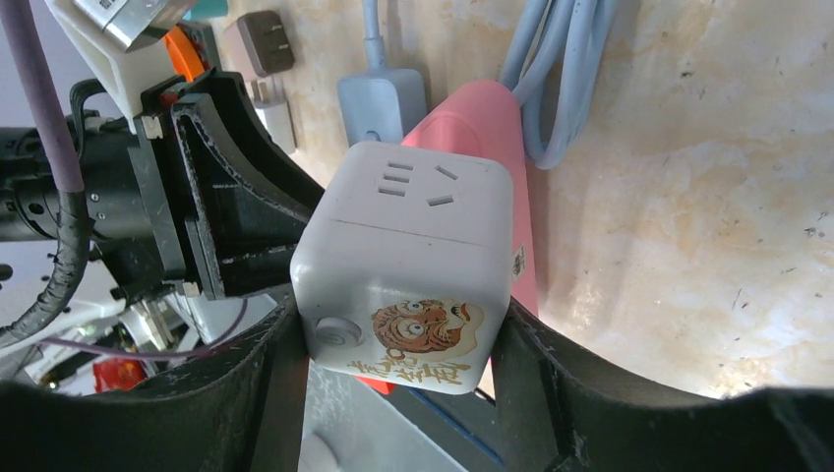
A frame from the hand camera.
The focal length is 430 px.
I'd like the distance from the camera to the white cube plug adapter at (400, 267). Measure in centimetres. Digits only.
10.4
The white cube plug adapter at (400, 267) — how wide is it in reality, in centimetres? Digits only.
5.4
